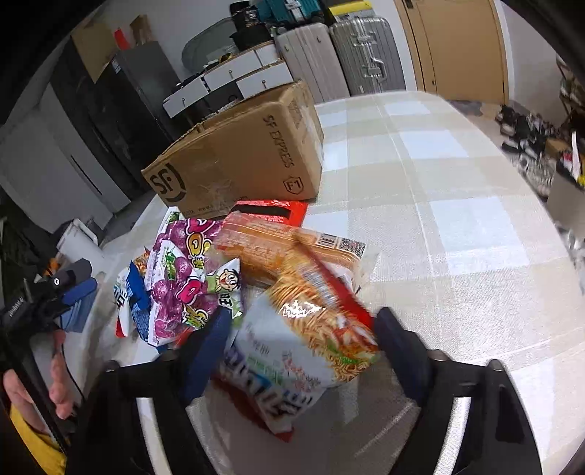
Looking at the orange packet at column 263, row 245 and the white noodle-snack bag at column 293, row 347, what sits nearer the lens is the white noodle-snack bag.
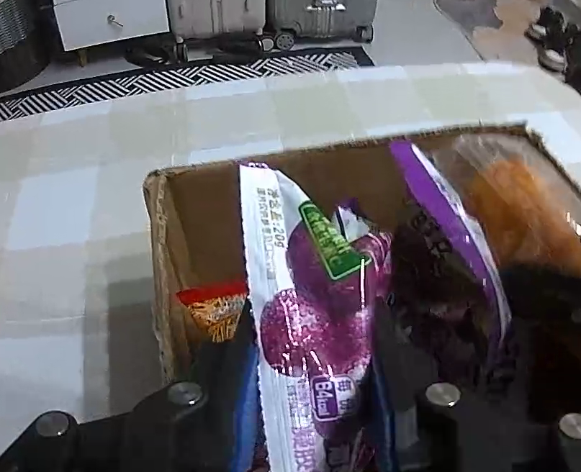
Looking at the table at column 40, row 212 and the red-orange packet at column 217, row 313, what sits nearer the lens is the red-orange packet.
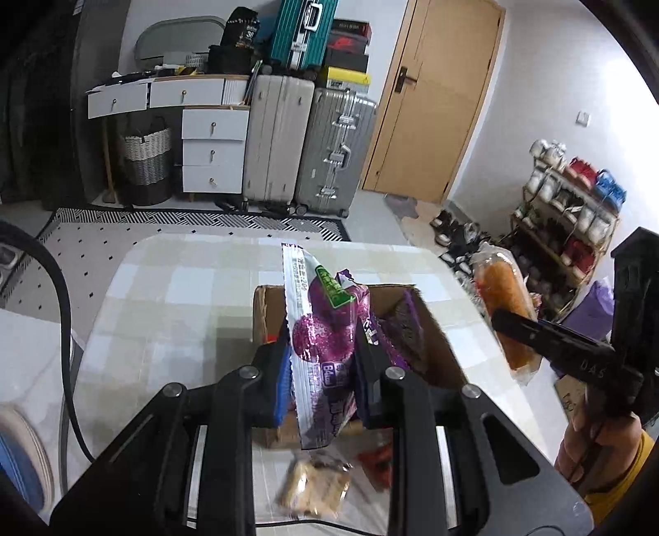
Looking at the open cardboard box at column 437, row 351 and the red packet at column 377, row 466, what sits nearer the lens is the red packet.
